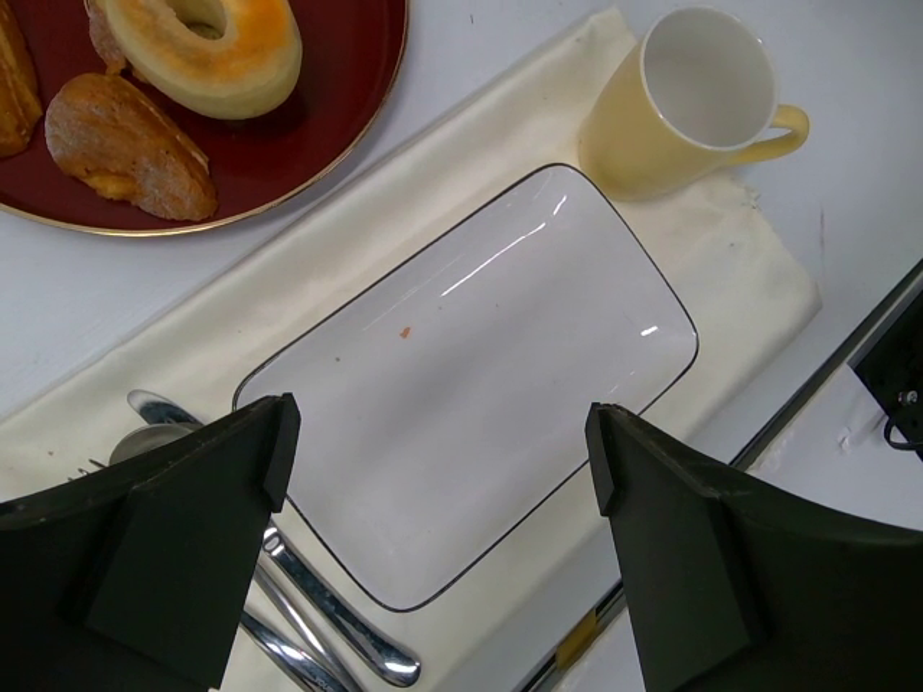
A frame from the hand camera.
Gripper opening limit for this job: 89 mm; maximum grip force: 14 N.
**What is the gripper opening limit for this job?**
89 mm

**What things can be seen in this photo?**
There is a white rectangular plate, a yellow mug, silver cutlery, a cream cloth, and a dark red plate with a bagel and other bread-like pieces on it.

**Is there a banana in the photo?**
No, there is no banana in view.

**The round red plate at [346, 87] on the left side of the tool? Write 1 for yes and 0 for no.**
1

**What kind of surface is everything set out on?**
The things are set out on a white surface, partly covered by a cloth.

